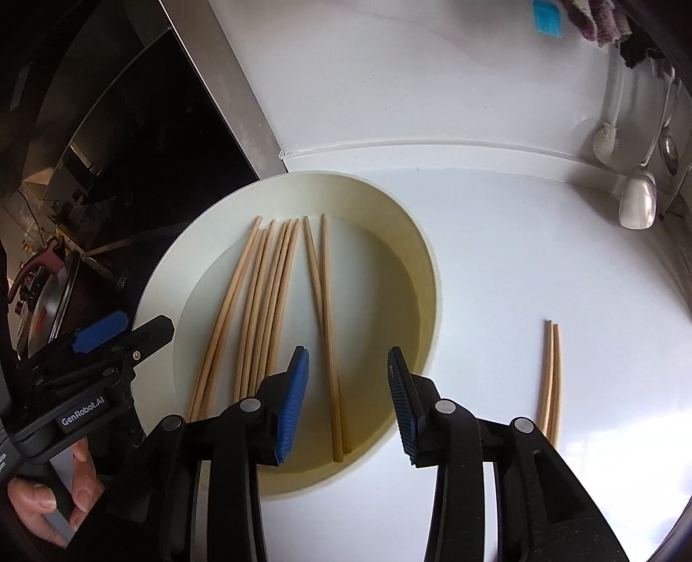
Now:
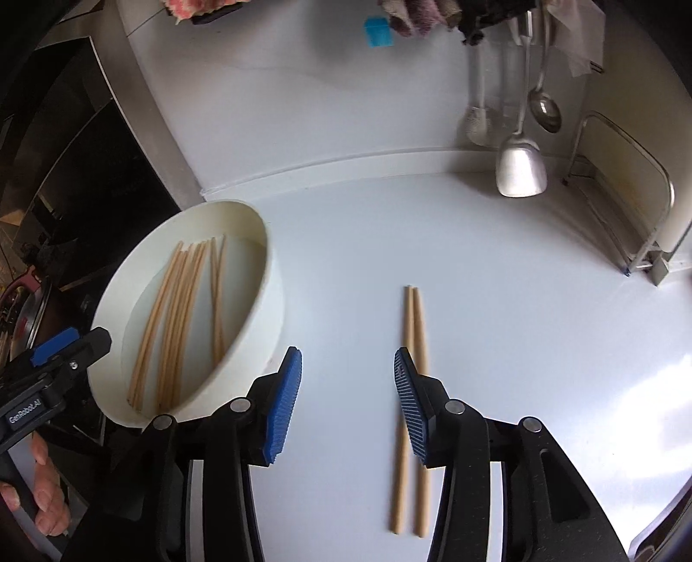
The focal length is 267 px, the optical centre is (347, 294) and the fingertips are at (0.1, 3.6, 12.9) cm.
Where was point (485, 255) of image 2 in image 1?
[607, 291]
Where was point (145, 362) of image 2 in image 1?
[215, 362]
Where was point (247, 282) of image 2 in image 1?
[367, 283]
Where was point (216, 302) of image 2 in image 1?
[322, 301]
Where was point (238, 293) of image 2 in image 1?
[354, 294]
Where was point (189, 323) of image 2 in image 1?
[281, 321]
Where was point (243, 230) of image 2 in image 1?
[354, 213]
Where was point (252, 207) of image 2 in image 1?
[377, 188]
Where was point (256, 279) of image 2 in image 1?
[378, 279]
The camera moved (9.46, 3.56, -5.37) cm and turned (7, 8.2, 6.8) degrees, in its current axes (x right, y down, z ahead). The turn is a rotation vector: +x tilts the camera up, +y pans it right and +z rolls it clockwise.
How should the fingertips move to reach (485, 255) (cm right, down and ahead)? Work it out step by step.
Same point in image 1: (607, 291)
Lens distortion: too large to triangulate
Depth by eye ≈ 27.7 cm
Right of the camera ≈ 16.0 cm
Down from the camera ≈ -4.6 cm
From the fingertips = (right, down, depth) - fingertips = (16.0, -4.6, 27.7) - (0.1, 3.6, 12.9) = (15.9, -8.2, 14.8) cm
Between the fingers? no
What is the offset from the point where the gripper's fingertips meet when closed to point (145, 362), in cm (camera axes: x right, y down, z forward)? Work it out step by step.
Same point in image 1: (215, 362)
Lens distortion: too large to triangulate
Depth by eye ≈ 24.1 cm
Right of the camera ≈ -24.0 cm
Down from the camera ≈ 8.1 cm
From the fingertips = (right, down, depth) - fingertips = (-24.0, 8.1, 24.1) - (0.1, 3.6, 12.9) = (-24.1, 4.5, 11.2) cm
Between the fingers? no
